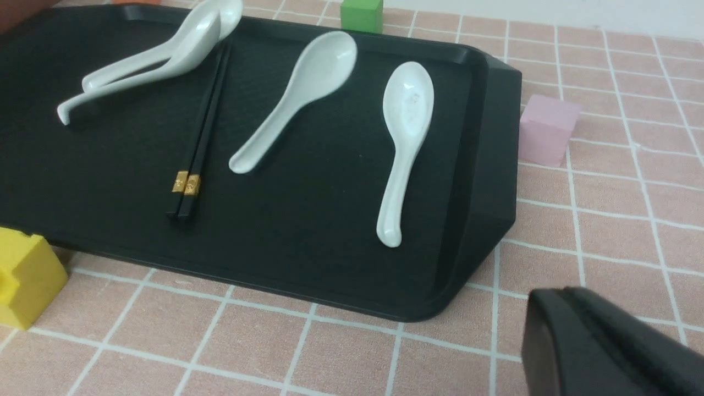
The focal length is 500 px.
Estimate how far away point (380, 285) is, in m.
0.280
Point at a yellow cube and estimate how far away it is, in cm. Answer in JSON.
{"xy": [25, 275], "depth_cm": 25.5}
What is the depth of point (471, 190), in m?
0.291
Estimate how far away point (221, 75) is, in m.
0.423
